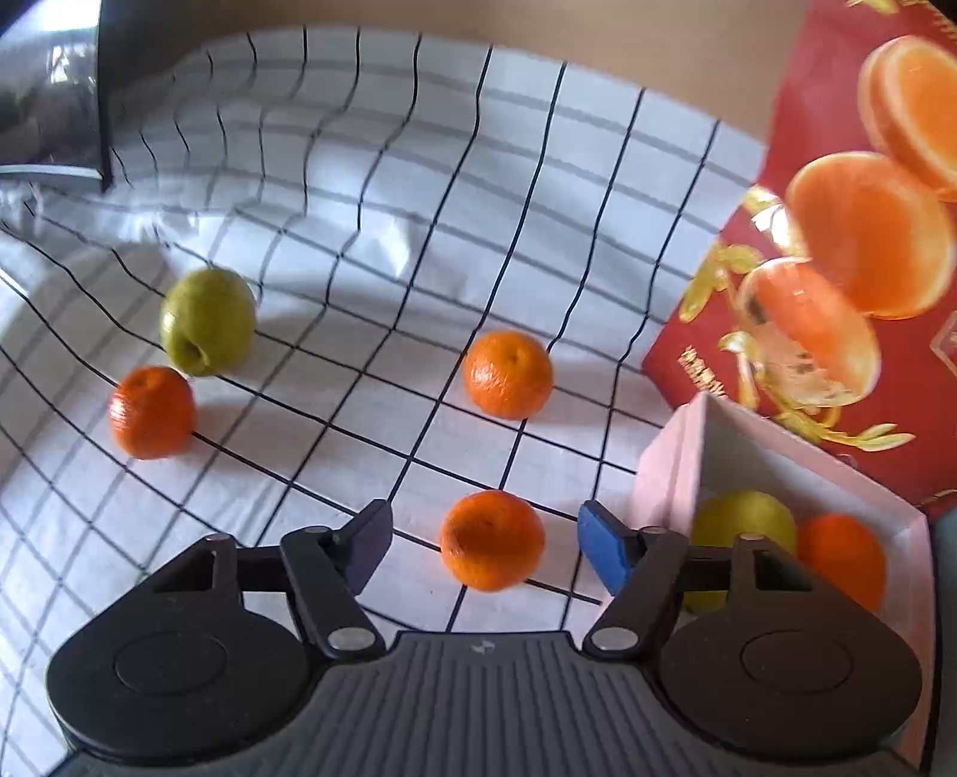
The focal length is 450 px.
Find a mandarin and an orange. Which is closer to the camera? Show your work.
Mandarin: at (509, 379), depth ~ 21.8 cm
Orange: at (493, 535), depth ~ 16.7 cm
Comparison: 16.7 < 21.8
Closer: orange
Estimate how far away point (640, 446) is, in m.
0.247
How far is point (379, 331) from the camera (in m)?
0.267
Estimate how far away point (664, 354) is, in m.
0.259
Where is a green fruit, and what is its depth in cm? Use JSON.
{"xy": [207, 317], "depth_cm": 19.0}
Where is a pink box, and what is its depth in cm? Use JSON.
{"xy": [712, 449], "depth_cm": 19.4}
